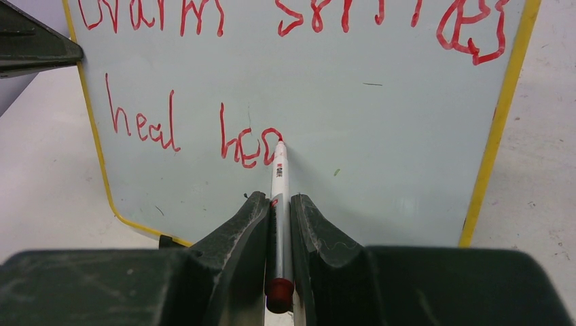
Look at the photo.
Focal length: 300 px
closer one? the surface at [37, 130] / the surface at [453, 87] surface at [453, 87]
Estimate the distance from the camera to the surface at [398, 47]. (Unit: cm) Digits only. 16.4
The surface at [519, 240] nearer to the lens than the surface at [45, 185]? yep
More than 50 cm between the camera and the surface at [515, 192]? nope
Give me the depth of the surface at [363, 96]. (Unit: cm) Digits only. 18.1
Please estimate how far the surface at [519, 240] lies from the surface at [515, 192]. (Unit: cm) Digits only. 4.6
